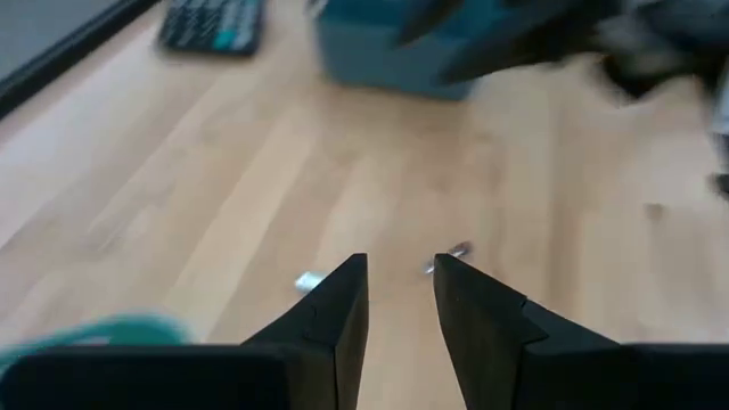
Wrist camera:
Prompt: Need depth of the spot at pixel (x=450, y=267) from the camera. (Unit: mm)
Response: About 96mm.

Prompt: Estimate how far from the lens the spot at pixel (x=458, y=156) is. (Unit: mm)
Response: About 378mm.

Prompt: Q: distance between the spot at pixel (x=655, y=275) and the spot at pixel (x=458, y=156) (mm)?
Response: About 200mm.

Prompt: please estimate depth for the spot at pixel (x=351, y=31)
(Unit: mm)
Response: About 359mm.

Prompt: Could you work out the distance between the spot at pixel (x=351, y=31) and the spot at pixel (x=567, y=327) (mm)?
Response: About 357mm.

